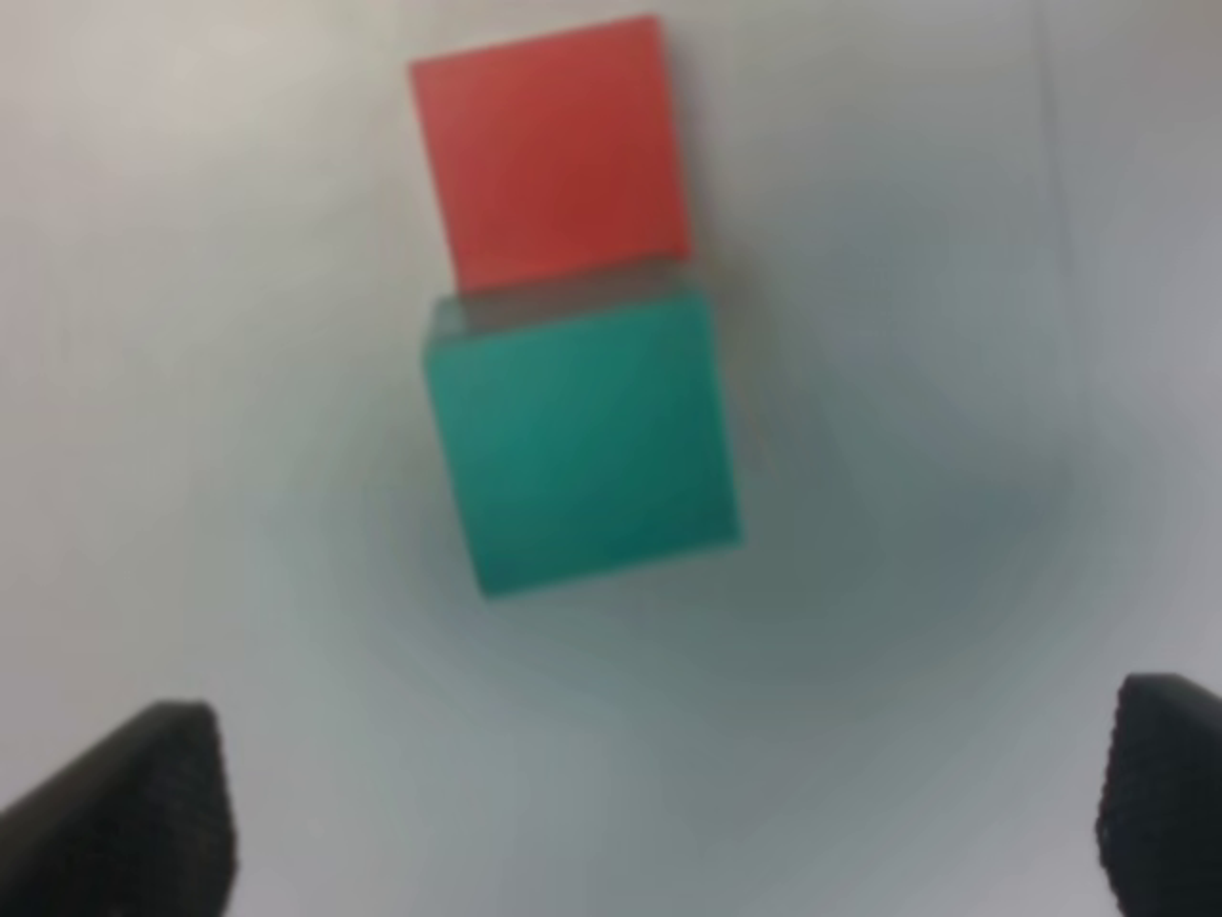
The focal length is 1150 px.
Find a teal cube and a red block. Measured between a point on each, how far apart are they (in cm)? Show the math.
Teal cube: at (575, 390), depth ≈ 16.2 cm
Red block: at (548, 132), depth ≈ 18.2 cm
Gap in the image plane ≈ 4.2 cm
Depth gap = 18.2 - 16.2 = 2.0 cm
Total distance = sqrt(gap in the image plane^2 + depth gap^2) = sqrt(4.2^2 + 2.0^2) = 4.7 cm
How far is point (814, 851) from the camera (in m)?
0.28
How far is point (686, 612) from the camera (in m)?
0.26
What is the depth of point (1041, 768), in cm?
28.1
